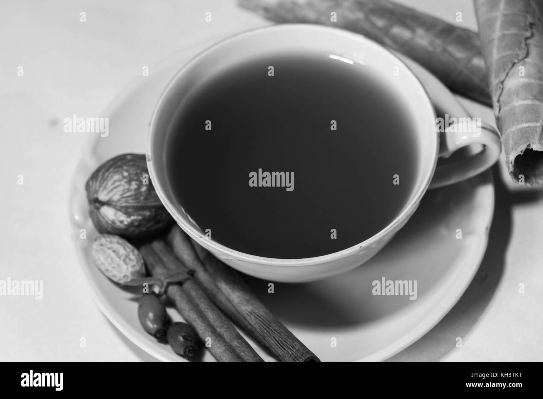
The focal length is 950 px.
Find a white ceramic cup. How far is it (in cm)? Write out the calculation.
Pixel: (361, 59)
Edge pixels: (150, 127), (500, 149)
Size in pixels = sqrt((500 - 150)**2 + (149 - 127)**2) = 351 px
True size ~ 11.8 cm
Depth = focal length * true size / size in pixels = 950 * 11.8 / 351 = 31.9 cm
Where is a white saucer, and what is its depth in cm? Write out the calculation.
Pixel: (320, 298)
Edge pixels: (72, 197), (467, 285)
Size in pixels = sqrt((467 - 72)**2 + (285 - 197)**2) = 405 px
True size ~ 13.6 cm
Depth = focal length * true size / size in pixels = 950 * 13.6 / 405 = 31.9 cm
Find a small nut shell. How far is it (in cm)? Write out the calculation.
Pixel: (117, 258)
Edge pixels: (94, 240), (142, 276)
Size in pixels = sqrt((142 - 94)**2 + (276 - 240)**2) = 60 px
True size ~ 2.0 cm
Depth = focal length * true size / size in pixels = 950 * 2.0 / 60 = 31.7 cm
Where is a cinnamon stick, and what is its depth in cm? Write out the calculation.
Pixel: (239, 301)
Edge pixels: (168, 233), (318, 360)
Size in pixels = sqrt((318 - 168)**2 + (360 - 233)**2) = 197 px
True size ~ 6.5 cm
Depth = focal length * true size / size in pixels = 950 * 6.5 / 197 = 31.3 cm
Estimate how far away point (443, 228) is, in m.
0.33
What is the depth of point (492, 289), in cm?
33.8
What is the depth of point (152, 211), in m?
0.33
